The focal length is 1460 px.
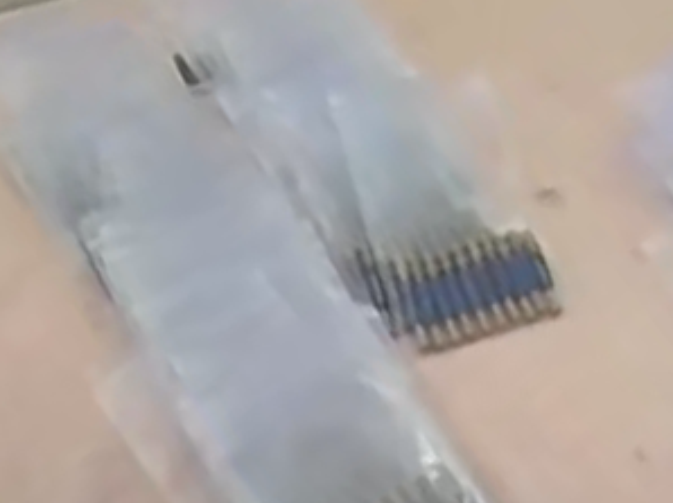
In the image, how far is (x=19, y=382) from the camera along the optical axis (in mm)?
566

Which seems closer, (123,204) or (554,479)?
(554,479)

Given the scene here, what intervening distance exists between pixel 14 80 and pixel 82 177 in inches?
3.04

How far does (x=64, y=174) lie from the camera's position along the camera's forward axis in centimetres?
63.3

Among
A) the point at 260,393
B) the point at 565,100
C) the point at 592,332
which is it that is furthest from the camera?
the point at 565,100

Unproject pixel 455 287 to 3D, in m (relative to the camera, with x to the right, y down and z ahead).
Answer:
(0.047, 0.014, 0.580)

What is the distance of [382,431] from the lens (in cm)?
50.1

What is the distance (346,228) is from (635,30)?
224 mm

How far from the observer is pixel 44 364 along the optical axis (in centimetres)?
57.2

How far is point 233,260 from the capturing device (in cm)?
55.4

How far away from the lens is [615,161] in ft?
2.122

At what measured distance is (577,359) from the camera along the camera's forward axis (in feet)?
1.839

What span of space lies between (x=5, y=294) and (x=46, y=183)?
5.7 cm

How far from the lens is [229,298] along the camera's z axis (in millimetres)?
539

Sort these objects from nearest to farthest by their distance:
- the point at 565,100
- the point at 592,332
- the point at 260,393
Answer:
the point at 260,393, the point at 592,332, the point at 565,100

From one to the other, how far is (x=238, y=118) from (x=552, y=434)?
0.605 ft

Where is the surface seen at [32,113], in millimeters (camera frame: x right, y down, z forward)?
(-137, -62, 659)

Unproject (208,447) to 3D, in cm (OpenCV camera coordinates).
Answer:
(-4.3, 6.6, 48.9)

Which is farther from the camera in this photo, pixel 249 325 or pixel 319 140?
pixel 319 140

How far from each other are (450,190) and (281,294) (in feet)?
0.373

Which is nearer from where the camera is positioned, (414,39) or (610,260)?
(610,260)

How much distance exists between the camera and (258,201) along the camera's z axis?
584 mm

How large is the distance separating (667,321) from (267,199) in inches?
6.48
